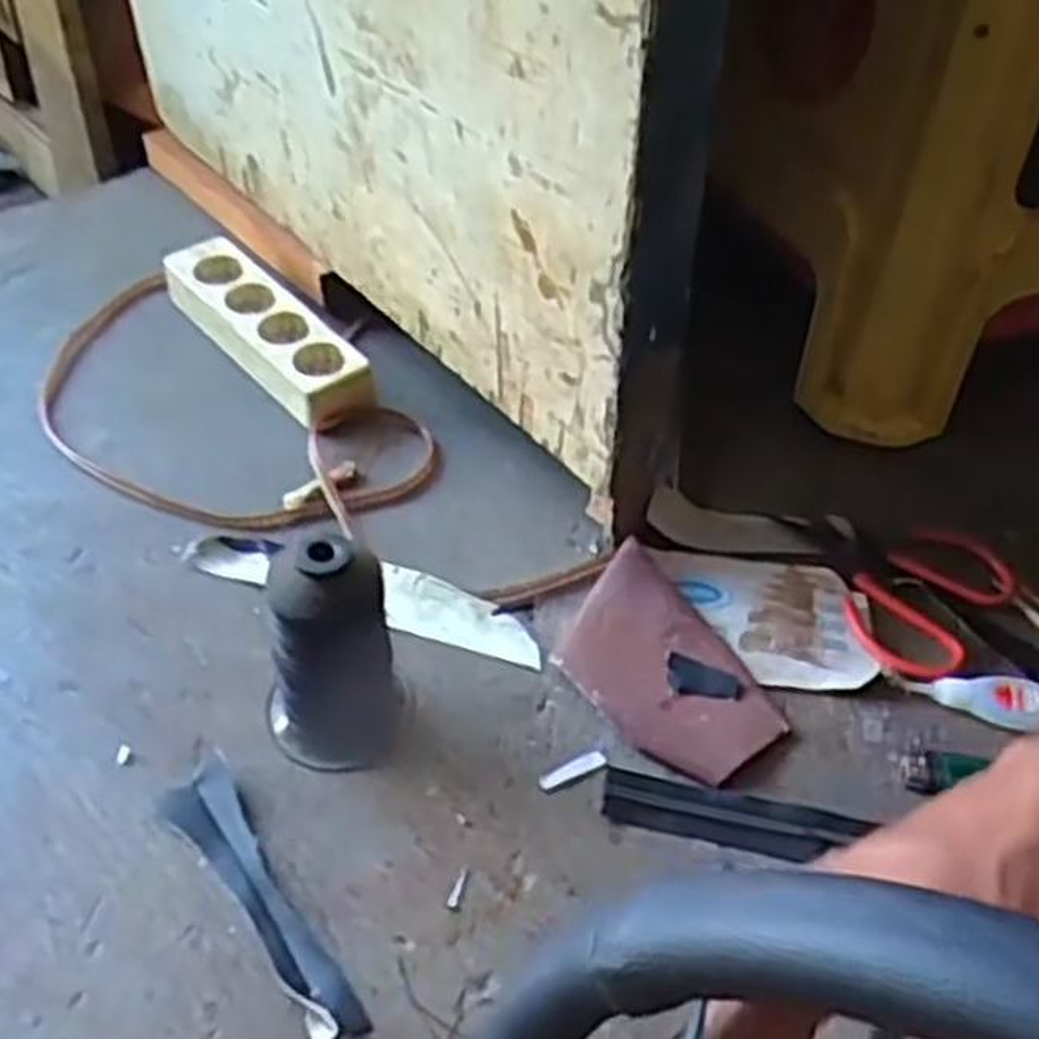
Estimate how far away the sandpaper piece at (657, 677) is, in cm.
66.3
